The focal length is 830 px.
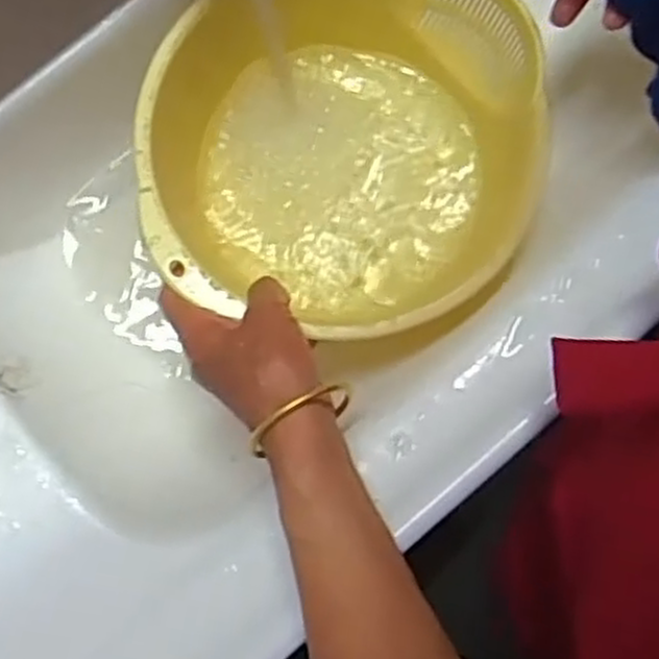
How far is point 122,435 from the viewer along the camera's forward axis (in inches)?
20.97

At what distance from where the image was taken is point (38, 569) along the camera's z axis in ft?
1.550

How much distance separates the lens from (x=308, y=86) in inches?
22.72

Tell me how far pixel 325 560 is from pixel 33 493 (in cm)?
19.3

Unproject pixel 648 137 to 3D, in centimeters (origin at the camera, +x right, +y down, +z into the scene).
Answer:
(21.0, -12.8, 54.5)

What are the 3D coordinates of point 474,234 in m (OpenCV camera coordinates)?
(0.095, -0.063, 0.543)

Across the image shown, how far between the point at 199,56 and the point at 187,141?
0.060 metres

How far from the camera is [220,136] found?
0.570m

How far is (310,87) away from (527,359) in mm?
247

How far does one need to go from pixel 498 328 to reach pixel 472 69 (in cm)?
17.7

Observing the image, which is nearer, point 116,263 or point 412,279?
point 412,279

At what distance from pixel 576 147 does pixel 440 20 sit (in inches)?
5.08

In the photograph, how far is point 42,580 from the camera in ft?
1.545

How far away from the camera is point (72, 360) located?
554mm

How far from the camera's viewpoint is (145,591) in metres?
0.472

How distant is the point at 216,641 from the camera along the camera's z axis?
0.457m

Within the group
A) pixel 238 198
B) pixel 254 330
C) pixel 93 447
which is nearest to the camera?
pixel 254 330

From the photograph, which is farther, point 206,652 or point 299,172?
point 299,172

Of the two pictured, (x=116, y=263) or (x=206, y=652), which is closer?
(x=206, y=652)

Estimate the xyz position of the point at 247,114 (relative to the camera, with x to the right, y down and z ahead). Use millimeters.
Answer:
(-57, -150, 564)

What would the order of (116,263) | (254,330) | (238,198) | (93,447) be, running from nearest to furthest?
1. (254,330)
2. (93,447)
3. (238,198)
4. (116,263)

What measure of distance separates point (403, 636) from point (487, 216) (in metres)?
0.276

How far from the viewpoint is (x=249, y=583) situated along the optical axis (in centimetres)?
46.6
